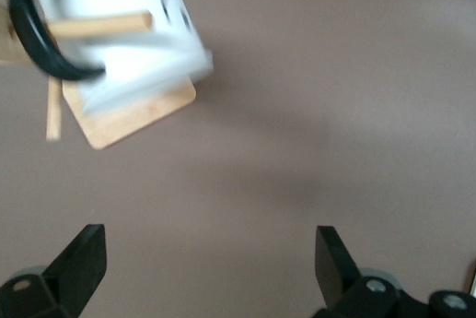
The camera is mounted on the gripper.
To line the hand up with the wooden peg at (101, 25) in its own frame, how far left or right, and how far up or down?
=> 5.4cm to the left, 10.2cm up
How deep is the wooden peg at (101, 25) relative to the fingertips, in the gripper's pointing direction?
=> 2.0cm
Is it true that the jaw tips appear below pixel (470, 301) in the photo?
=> no
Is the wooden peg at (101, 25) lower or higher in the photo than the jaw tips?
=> higher
